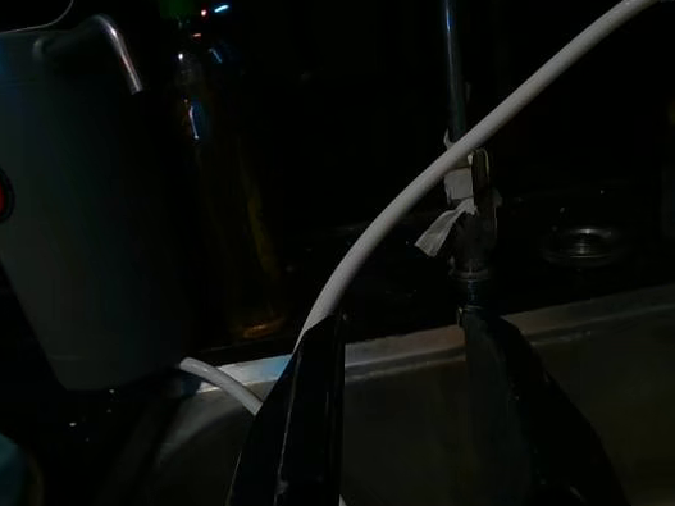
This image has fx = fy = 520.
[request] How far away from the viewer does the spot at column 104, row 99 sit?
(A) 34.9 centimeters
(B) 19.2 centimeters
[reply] A
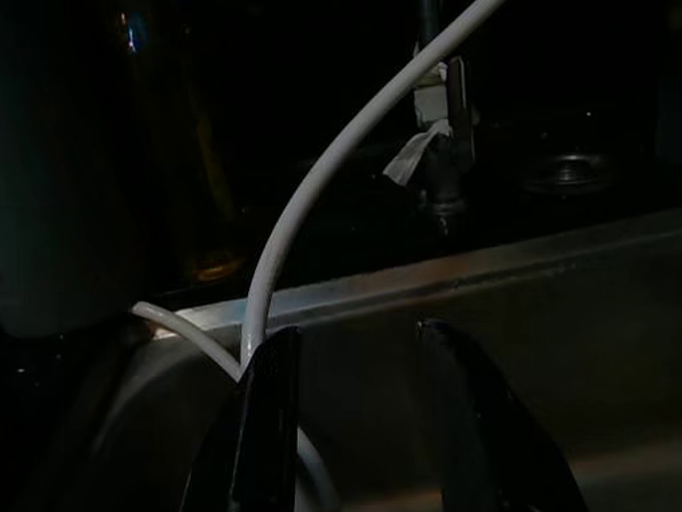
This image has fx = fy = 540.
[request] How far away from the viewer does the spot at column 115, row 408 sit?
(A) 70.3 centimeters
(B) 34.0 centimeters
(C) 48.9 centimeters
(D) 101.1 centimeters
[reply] B
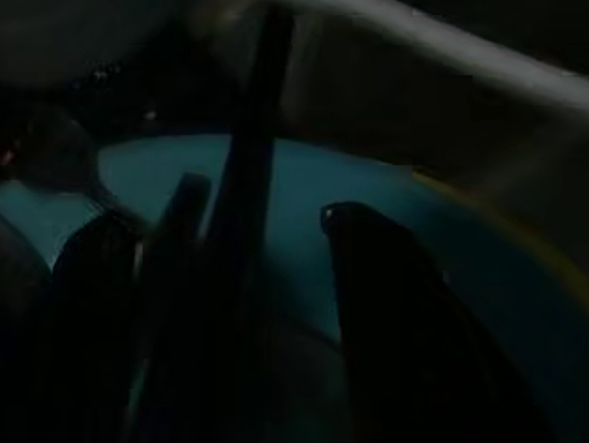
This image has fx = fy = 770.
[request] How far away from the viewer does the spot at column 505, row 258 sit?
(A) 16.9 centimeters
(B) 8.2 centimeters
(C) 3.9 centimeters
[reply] A
